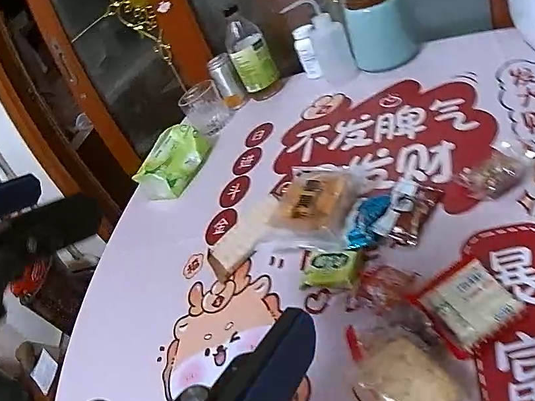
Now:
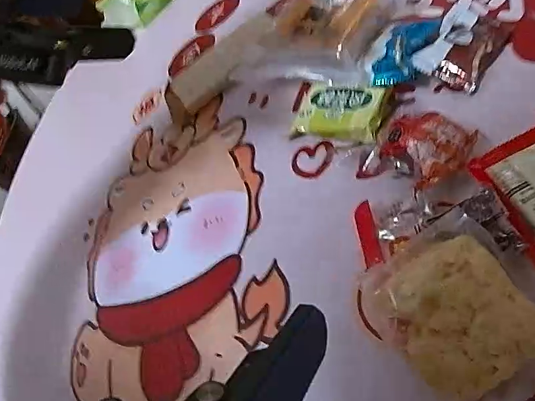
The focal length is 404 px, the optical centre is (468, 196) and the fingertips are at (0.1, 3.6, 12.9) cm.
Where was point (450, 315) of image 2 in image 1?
[397, 385]
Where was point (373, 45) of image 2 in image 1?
[346, 219]
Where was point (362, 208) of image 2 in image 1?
[349, 329]
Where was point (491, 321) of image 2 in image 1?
[421, 386]
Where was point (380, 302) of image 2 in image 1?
[361, 384]
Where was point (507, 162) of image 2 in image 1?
[434, 291]
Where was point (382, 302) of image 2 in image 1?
[362, 383]
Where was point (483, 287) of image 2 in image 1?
[415, 367]
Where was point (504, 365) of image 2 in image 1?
out of view
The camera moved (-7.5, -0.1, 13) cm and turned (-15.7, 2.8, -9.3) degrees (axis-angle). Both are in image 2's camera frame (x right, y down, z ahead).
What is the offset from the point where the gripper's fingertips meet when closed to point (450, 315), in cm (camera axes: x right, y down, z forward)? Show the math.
Same point in image 1: (397, 385)
Lens distortion: too large to triangulate
Depth ~ 17.1 cm
Right of the camera ~ -0.8 cm
Down from the camera ~ 5.2 cm
From the fingertips = (right, down, depth) - fingertips = (-0.8, 5.2, 17.1) - (0.1, 3.6, 12.9) = (-0.9, 1.6, 4.2) cm
Between the fingers? no
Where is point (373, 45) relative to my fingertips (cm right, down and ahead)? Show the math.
Same point in image 1: (346, 219)
Lens distortion: large, but it has little effect on this depth
Without the rotation = (346, 219) rotated by (15.7, -2.8, 9.3) degrees = (327, 84)
Parallax in x = 327 - 373 = -46 px
Pixels from centre = 327 - 468 = -141 px
Depth = (focal length * move right - pixels from centre * move ahead) / parallax = (404 * (-7.5) - (-141) * 13) / (-46) = (-3030 - (-1833)) / (-46) = -1197 / (-46) = 26.0 cm
Right of the camera ~ -6.6 cm
Down from the camera ~ -10.5 cm
From the fingertips = (right, down, depth) - fingertips = (-6.6, -10.5, 26.0) - (0.1, 3.6, 12.9) = (-6.7, -14.1, 13.1) cm
Between the fingers? no
